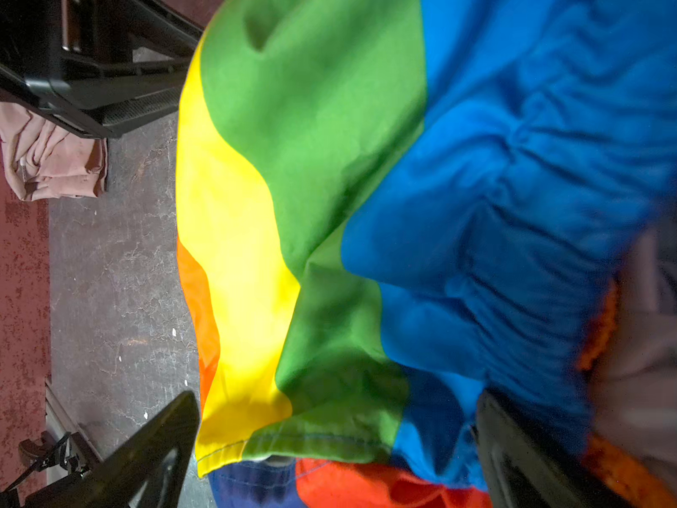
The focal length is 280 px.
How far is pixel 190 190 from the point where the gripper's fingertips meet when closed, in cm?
9.5

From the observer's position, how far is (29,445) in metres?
0.518

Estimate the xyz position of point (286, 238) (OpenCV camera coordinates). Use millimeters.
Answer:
(-19, -5, 105)

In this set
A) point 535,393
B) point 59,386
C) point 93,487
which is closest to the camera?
point 93,487

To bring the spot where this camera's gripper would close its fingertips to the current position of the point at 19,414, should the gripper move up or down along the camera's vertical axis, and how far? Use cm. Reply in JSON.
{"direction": "down", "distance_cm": 24.5}

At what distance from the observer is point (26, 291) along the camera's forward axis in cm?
53.8

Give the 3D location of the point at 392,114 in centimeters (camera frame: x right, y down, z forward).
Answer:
(1.4, -3.6, 7.7)

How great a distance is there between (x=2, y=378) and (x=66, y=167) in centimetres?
47.7

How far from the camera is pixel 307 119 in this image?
0.280 ft

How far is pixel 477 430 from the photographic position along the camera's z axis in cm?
9.7

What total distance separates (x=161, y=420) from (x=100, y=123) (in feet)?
0.520

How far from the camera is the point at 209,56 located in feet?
0.281

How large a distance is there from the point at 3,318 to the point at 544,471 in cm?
81.0

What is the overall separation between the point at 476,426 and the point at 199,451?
4.41 inches

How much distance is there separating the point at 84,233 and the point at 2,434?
0.463 m

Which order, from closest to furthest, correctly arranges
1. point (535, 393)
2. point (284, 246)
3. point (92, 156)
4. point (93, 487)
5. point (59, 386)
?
point (93, 487)
point (535, 393)
point (284, 246)
point (92, 156)
point (59, 386)

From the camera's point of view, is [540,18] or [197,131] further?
[197,131]

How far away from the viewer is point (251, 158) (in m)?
0.097

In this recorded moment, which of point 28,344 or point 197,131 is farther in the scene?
point 28,344

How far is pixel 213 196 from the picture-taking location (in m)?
0.112

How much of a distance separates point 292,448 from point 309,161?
0.295 feet

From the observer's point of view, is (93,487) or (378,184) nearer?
(93,487)

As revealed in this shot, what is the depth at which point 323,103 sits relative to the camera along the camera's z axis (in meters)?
0.082

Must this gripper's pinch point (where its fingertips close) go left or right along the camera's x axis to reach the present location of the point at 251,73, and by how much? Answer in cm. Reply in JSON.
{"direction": "left", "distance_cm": 2.2}

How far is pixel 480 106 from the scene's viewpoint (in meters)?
0.072

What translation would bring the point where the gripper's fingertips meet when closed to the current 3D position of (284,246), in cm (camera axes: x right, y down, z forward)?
(-1.7, -5.1, 1.1)

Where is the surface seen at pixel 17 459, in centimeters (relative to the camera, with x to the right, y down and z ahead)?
(-63.1, 37.7, 55.2)
